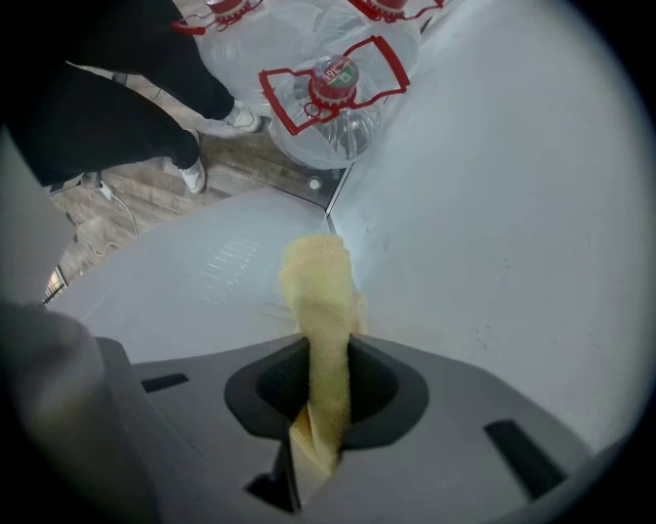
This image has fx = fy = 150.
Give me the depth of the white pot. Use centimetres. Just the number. Not in view.
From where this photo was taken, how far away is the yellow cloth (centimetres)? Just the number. 10.5
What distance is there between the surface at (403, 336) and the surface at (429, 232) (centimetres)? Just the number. 9.4
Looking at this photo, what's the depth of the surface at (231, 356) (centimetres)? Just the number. 6.2
